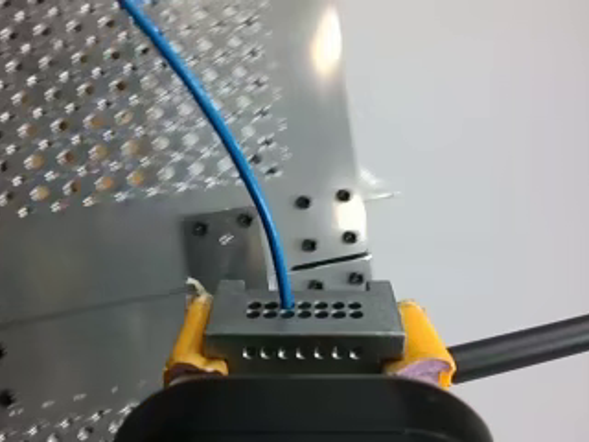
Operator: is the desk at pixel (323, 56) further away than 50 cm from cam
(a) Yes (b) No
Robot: b
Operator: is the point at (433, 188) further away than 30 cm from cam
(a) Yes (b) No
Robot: a
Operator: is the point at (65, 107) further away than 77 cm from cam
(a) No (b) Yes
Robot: a
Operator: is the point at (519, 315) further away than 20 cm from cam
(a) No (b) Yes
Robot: b
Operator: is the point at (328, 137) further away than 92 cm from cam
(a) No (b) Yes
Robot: a
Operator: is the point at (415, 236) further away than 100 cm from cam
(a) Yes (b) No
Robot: b
